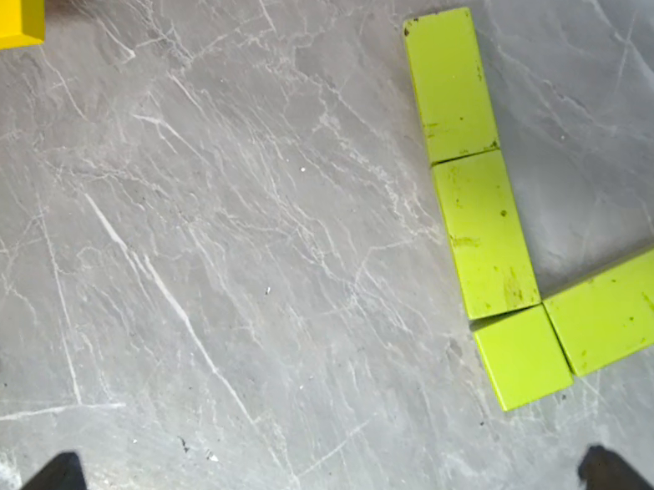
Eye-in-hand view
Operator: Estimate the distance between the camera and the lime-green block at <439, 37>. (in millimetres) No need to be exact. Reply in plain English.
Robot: 246 mm from the camera.
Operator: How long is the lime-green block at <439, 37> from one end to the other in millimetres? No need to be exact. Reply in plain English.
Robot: Roughly 60 mm.
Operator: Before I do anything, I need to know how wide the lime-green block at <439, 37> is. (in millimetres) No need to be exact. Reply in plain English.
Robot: 30 mm
